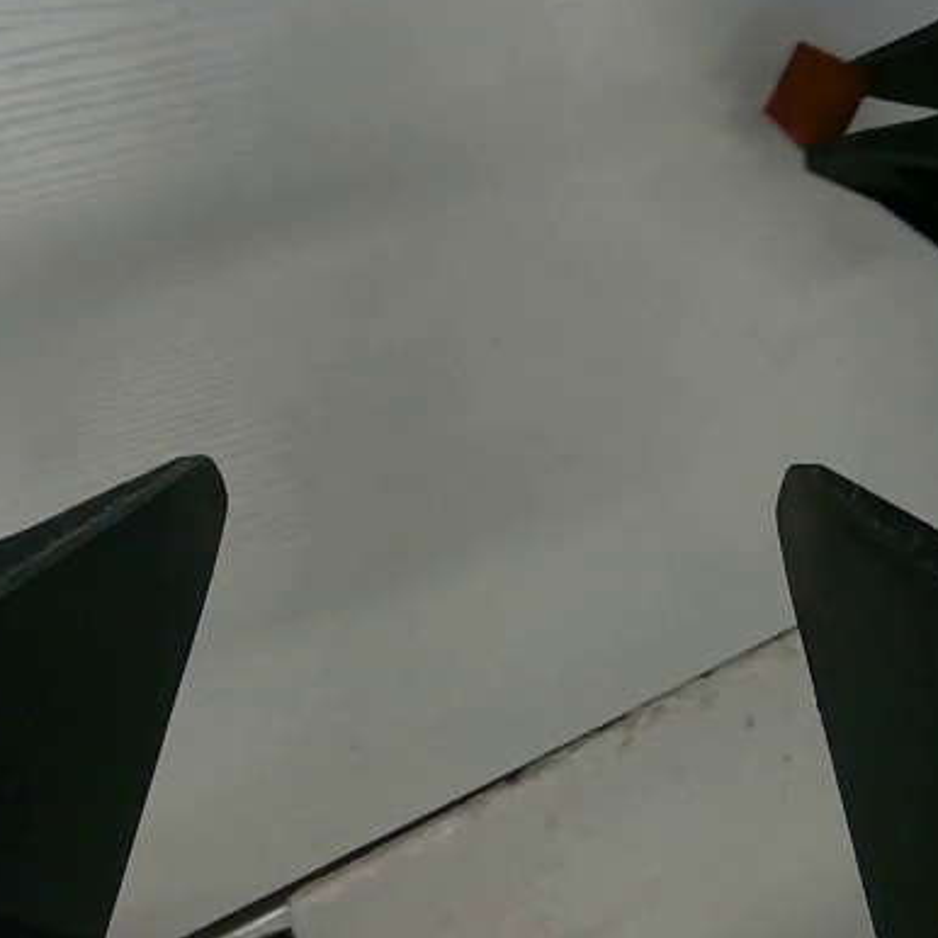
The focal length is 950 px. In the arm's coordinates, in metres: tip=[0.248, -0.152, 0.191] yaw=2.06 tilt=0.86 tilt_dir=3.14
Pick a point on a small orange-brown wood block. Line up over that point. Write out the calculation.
Small orange-brown wood block: at (817, 95)
Spot straight below the gripper: (255, 351)
Offset right in the image ≈ 0.184 m
Offset up in the image ≈ 0.084 m
Image right, in the arm's axes = (cos(yaw), sin(yaw)) = (cos(2.06), sin(2.06)) = (-0.470, 0.883)
Image up, in the arm's axes = (-sin(yaw), cos(yaw)) = (-0.883, -0.470)
Move = offset right × image right + offset up × image up = 0.184 × (-0.470, 0.883) + 0.084 × (-0.883, -0.470) = (-0.161, 0.123) m
Target = tip + move = (0.248, -0.152) + (-0.161, 0.123) = (0.087, -0.029) m
Length of the move = √((-0.161)² + 0.123²) = 0.203 m
Lined up before the move (within 0.02 m)? 0.203 ≥ 0.02, so no
